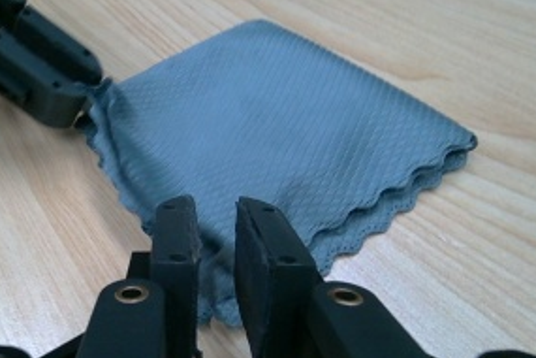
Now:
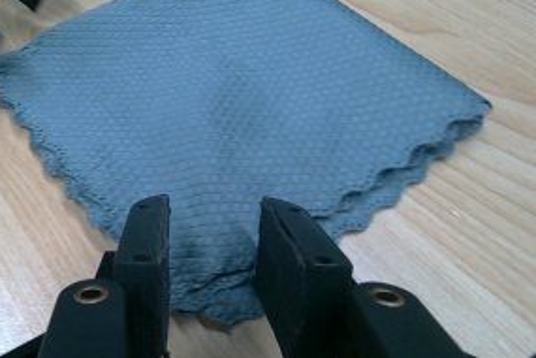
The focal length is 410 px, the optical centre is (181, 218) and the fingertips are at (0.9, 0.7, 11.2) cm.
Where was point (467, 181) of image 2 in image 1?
[454, 209]
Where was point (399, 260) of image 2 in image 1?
[387, 279]
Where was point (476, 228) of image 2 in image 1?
[461, 250]
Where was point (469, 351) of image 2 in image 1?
[430, 352]
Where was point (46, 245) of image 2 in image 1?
[87, 269]
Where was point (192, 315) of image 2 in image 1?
[221, 322]
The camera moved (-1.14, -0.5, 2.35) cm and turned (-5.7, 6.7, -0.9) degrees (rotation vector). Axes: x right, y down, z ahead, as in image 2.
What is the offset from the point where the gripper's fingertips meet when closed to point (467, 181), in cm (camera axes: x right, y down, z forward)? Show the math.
Match in image 1: (454, 209)
Lens distortion: small
With the camera's turn undone = (454, 209) rotated by (5.7, -6.7, 0.9) degrees = (391, 174)
Disparity in x = 391 - 467 = -76 px
Pixels from centre = 391 - 181 = 210 px
Depth = (focal length × move right - pixels from centre × move ahead) / disparity = (410 × (-1.14) - 210 × 2.35) / (-76) = (-467.4 - 493.5) / (-76) = -960.9 / (-76) = 12.6 cm
Right of the camera = (x - centre x) × depth / focal length = (467 - 181) × 12.6 / 410 = 8.8 cm
Down from the camera = (y - centre y) × depth / focal length = (181 - 218) × 12.6 / 410 = -1.1 cm
Offset = (right, down, depth) - fingertips = (8.8, -1.1, 12.6) - (0.9, 0.7, 11.2) = (7.9, -1.8, 1.4) cm
Between the fingers? no
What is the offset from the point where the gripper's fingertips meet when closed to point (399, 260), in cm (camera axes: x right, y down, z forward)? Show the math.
Match in image 1: (387, 279)
Lens distortion: small
With the camera's turn undone = (387, 279) rotated by (5.7, -6.7, 0.9) degrees = (328, 238)
Disparity in x = 328 - 399 = -71 px
Pixels from centre = 328 - 181 = 147 px
Depth = (focal length × move right - pixels from centre × move ahead) / disparity = (410 × (-1.14) - 147 × 2.35) / (-71) = (-467.4 - 345.45) / (-71) = -812.85 / (-71) = 11.4 cm
Right of the camera = (x - centre x) × depth / focal length = (399 - 181) × 11.4 / 410 = 6.1 cm
Down from the camera = (y - centre y) × depth / focal length = (260 - 218) × 11.4 / 410 = 1.2 cm
Offset = (right, down, depth) - fingertips = (6.1, 1.2, 11.4) - (0.9, 0.7, 11.2) = (5.2, 0.5, 0.2) cm
Between the fingers? no
